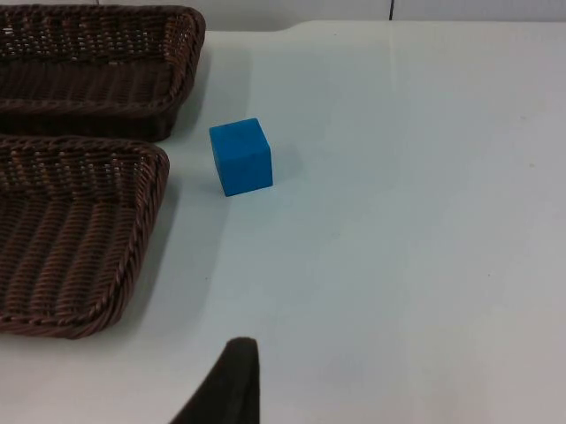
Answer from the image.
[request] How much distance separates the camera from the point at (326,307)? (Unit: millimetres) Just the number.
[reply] 441
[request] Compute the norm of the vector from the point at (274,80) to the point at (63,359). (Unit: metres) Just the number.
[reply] 0.390
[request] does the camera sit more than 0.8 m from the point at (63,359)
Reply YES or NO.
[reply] NO
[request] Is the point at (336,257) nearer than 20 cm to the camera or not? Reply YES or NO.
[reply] NO
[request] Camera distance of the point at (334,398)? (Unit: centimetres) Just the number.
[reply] 39.2
